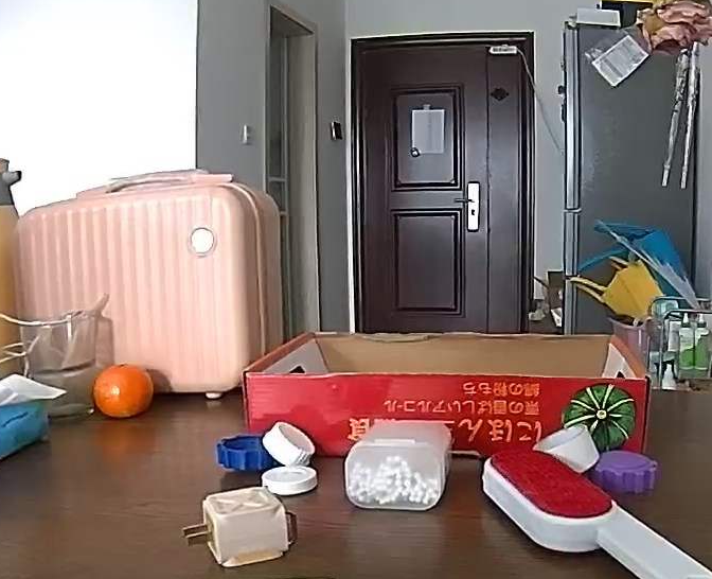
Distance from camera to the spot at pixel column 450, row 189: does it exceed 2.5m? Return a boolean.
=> True
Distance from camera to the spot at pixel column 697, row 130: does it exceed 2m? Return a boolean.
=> True
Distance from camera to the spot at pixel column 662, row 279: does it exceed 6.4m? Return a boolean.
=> False
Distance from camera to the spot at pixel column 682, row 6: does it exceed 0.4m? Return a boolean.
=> True
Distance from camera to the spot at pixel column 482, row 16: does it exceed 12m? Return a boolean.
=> False
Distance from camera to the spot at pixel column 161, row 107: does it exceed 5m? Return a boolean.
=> False
